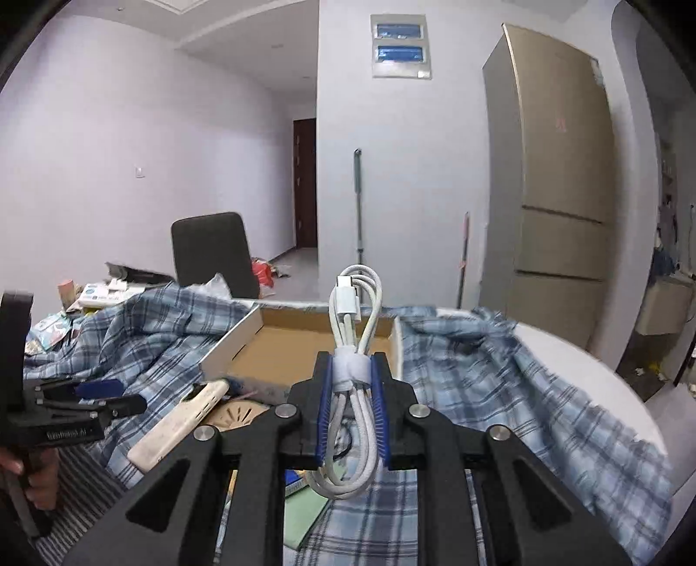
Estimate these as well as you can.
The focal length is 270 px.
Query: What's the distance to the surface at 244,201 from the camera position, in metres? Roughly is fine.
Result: It's 2.81m away.
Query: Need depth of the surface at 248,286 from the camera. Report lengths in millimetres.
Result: Looks like 1250mm.
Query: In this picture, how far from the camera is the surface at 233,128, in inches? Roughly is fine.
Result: Somewhere near 92in.
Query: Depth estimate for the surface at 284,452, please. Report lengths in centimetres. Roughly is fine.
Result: About 6cm.
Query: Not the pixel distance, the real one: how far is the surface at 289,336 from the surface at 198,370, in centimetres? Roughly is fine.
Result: Just about 16cm.
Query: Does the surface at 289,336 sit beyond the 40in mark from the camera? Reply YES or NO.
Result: NO
